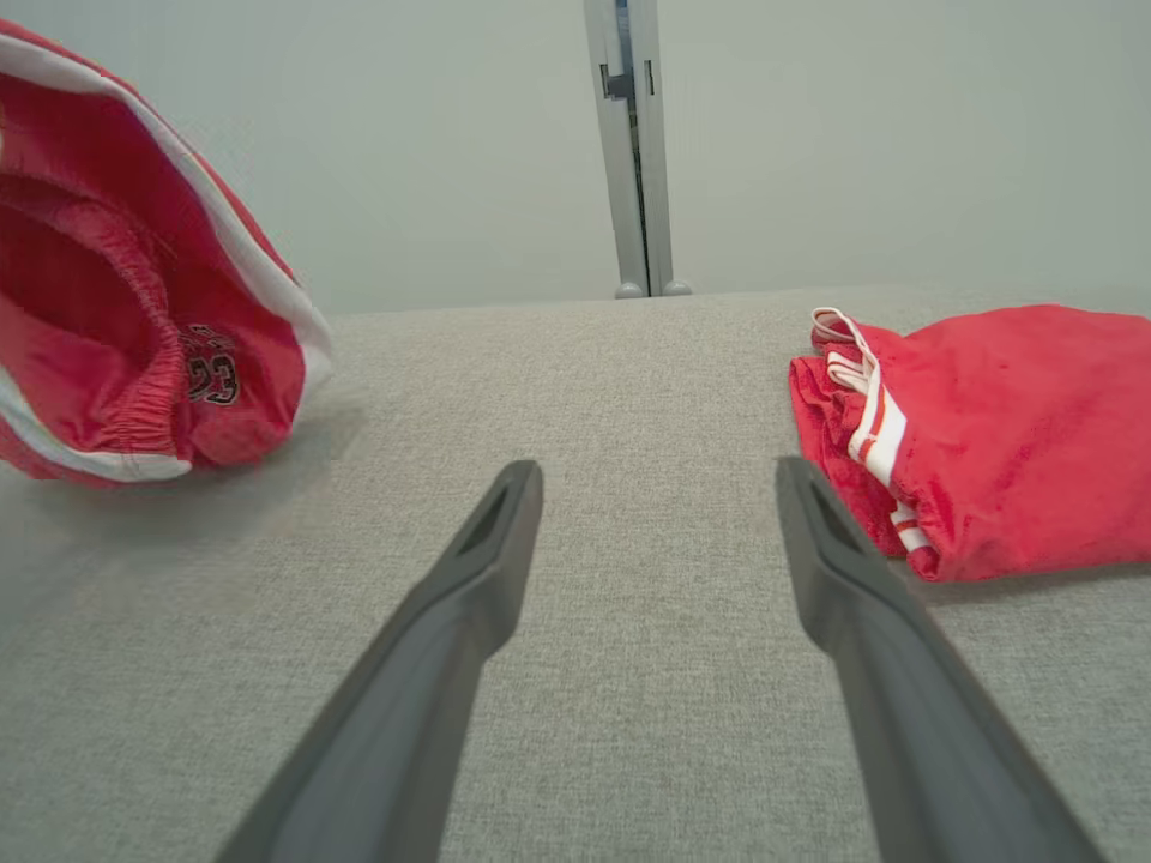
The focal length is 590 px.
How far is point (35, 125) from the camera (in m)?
0.204
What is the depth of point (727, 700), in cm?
19.4
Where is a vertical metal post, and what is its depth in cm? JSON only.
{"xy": [632, 144], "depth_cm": 73.5}
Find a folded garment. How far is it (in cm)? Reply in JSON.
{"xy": [1068, 432], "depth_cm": 23.8}
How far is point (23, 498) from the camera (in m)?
0.319
